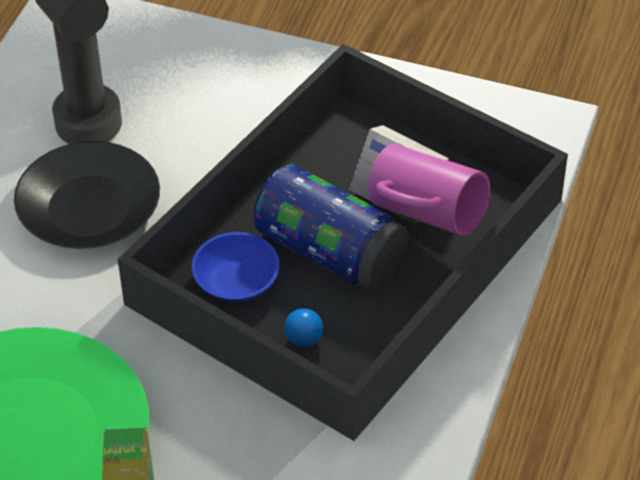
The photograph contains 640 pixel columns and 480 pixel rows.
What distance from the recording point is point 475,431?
1.815 m

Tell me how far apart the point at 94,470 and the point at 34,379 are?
13.5 centimetres

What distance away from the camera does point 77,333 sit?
6.152ft

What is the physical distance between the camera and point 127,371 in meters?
1.843

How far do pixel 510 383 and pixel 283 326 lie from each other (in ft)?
3.354

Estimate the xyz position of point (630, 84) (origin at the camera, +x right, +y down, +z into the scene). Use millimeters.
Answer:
(564, -283, 3294)

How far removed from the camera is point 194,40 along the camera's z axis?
219.4 cm

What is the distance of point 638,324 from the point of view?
2931 millimetres

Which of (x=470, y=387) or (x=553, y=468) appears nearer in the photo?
(x=470, y=387)

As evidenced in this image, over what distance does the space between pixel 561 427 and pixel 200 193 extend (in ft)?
3.465

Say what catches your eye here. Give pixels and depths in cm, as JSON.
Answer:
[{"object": "plate", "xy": [86, 194], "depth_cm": 202.4}, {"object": "jar", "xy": [330, 227], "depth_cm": 189.0}]

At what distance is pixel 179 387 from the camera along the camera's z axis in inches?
72.95

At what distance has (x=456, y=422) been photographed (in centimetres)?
182.2

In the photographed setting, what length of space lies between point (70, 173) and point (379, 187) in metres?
0.383

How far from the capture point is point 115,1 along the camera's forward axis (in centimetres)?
224.1

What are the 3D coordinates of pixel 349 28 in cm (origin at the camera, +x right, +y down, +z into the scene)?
(5.5, -39.7, 339.7)

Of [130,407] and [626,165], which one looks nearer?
[130,407]

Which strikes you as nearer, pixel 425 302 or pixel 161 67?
pixel 425 302
